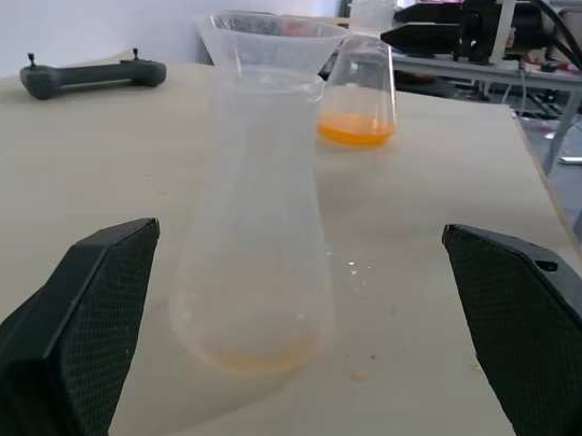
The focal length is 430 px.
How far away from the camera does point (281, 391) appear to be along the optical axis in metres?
0.192

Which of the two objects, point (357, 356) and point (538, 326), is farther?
point (357, 356)

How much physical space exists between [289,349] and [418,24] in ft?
1.127

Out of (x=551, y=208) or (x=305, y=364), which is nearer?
(x=305, y=364)

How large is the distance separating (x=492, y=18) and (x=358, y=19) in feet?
0.407

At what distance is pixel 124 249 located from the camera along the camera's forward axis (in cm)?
7.9

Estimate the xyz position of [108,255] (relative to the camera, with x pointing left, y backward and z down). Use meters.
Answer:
(0.032, -0.072, 0.007)

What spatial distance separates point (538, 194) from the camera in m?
0.409

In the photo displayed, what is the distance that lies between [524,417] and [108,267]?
0.076 metres

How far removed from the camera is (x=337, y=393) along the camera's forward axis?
195 millimetres

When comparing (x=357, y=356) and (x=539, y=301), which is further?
(x=357, y=356)

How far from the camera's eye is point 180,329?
21.6cm

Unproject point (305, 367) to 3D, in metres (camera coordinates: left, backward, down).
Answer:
(-0.007, -0.206, 0.072)

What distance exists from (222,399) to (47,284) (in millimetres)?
138

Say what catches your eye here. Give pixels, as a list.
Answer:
- funnel (271, 39)

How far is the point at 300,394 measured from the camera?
0.192 meters

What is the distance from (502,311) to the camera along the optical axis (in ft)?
0.268

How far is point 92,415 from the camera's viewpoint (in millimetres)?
65
